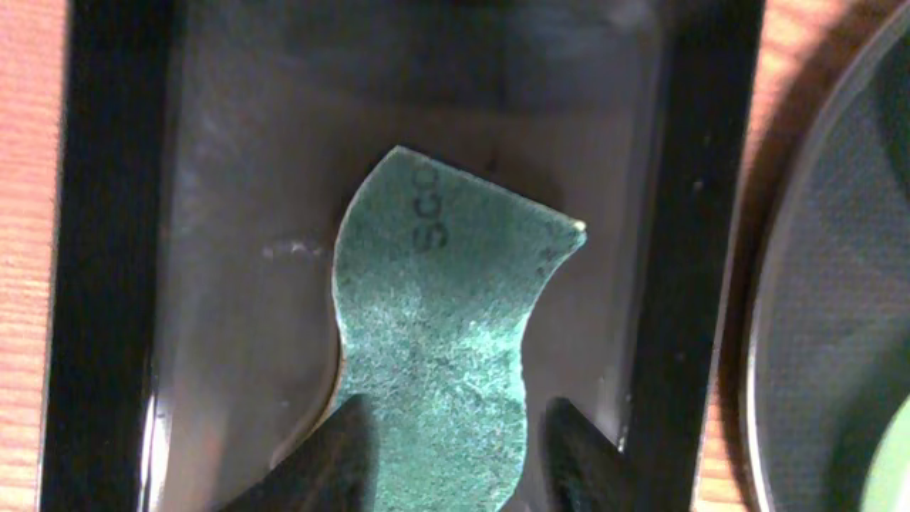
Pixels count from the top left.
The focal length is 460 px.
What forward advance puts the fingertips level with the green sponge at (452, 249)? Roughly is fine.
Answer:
57 mm
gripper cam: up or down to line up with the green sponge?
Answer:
up
